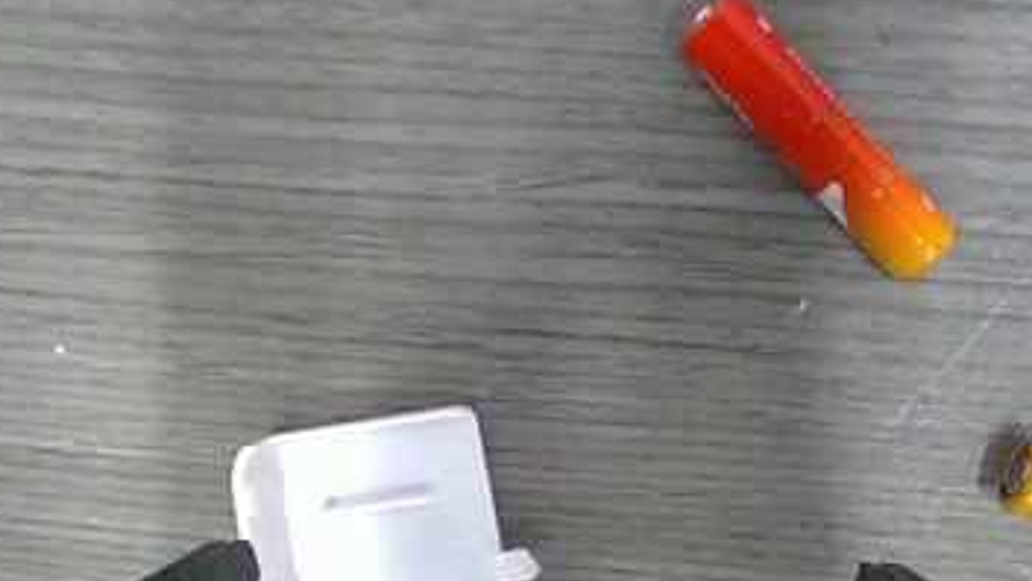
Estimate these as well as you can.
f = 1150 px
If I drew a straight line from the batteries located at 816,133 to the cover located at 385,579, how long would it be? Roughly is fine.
Close to 3 in.
